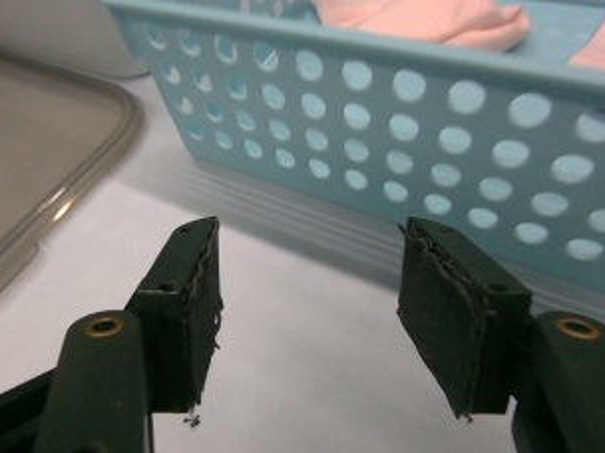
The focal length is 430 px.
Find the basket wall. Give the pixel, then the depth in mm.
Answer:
(450, 134), 125 mm

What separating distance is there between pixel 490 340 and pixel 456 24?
195 millimetres

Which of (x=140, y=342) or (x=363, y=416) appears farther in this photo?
(x=363, y=416)

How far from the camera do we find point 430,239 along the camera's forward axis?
0.305ft

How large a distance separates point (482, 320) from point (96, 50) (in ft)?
0.805

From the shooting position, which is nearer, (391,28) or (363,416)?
(363,416)

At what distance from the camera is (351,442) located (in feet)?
0.428

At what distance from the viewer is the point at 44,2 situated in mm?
217

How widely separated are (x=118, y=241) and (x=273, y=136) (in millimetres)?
81

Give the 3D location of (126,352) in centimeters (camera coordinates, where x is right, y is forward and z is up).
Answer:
(-2.5, 6.0, -1.8)

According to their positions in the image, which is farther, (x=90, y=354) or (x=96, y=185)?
(x=96, y=185)

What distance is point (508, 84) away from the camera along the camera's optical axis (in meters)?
0.105

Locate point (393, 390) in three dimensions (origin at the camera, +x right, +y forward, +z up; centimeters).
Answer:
(2.8, 13.9, -5.2)

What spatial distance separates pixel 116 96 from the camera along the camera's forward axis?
0.767ft

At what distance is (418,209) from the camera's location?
15.8 cm

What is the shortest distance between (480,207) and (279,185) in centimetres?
8.4

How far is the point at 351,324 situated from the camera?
0.500 feet

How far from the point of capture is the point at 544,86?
101 mm
